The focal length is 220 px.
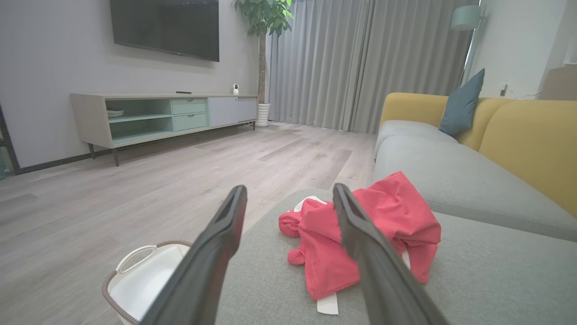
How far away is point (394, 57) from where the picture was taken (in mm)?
3259

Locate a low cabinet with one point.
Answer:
(162, 115)

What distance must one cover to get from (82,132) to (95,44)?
0.67 m

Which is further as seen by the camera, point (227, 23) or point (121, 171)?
point (227, 23)

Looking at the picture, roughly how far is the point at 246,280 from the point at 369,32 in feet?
12.99

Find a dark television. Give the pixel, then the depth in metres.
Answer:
(164, 27), 1.962 metres

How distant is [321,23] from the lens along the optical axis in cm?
349.2

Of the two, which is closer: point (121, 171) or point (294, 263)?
point (294, 263)

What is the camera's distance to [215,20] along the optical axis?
251.0 cm

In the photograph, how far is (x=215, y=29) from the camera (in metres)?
2.54

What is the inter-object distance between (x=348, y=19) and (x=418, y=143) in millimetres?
2993

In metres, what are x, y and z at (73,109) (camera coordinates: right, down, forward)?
(-1.590, -0.463, 1.548)

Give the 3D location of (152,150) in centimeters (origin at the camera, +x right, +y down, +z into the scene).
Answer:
(-126.7, -20.1, 202.2)

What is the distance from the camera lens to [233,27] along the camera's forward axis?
291.0cm

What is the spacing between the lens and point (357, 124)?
3.72m

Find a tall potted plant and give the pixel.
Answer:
[264, 18]

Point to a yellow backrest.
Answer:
[528, 139]

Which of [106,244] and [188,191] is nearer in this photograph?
[106,244]

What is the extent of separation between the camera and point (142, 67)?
1947mm

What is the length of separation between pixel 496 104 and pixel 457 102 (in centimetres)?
34.3

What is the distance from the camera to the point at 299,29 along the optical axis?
365.1cm

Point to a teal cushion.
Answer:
[462, 106]
